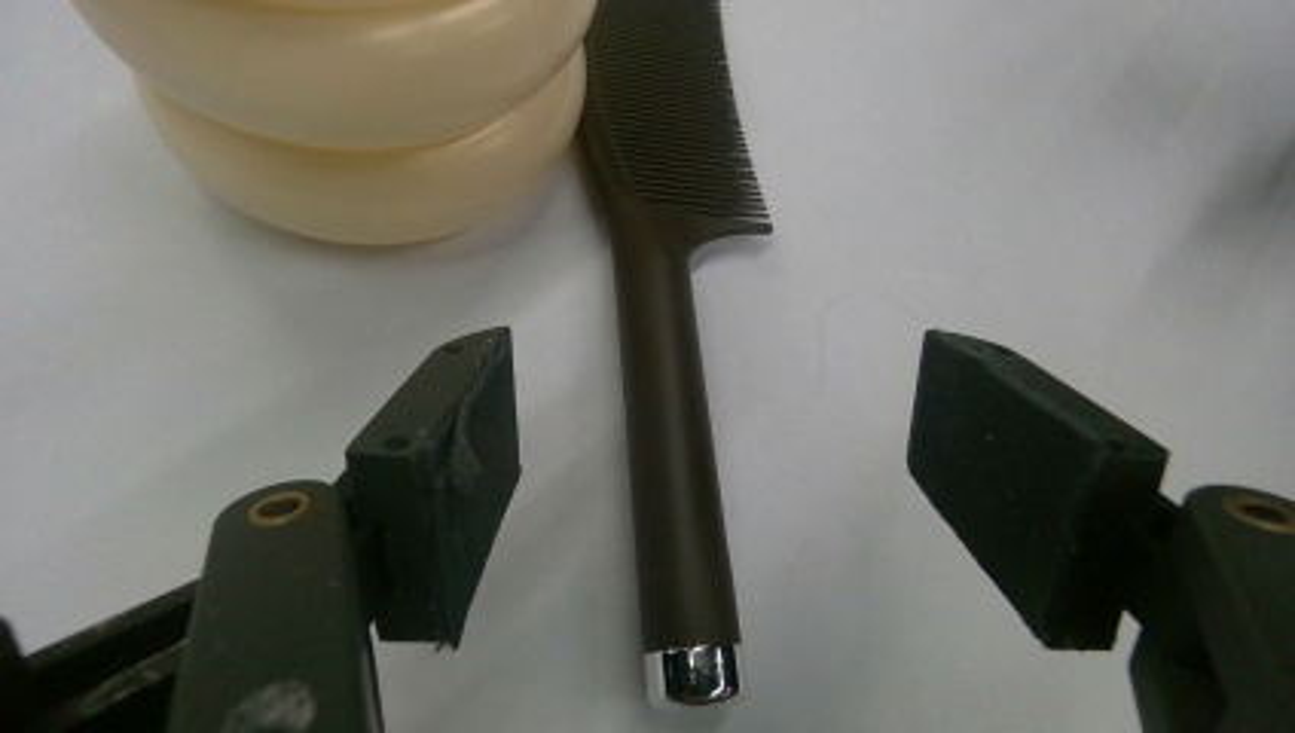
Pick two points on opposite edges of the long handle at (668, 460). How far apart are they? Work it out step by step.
True span ≈ 1.8 cm
Edge pixels: (632, 463), (714, 457)
Span in the image = √((714 − 632)² + (463 − 457)²) = 82 px
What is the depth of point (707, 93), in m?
0.201
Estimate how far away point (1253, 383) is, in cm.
20.1
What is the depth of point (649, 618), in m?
0.125
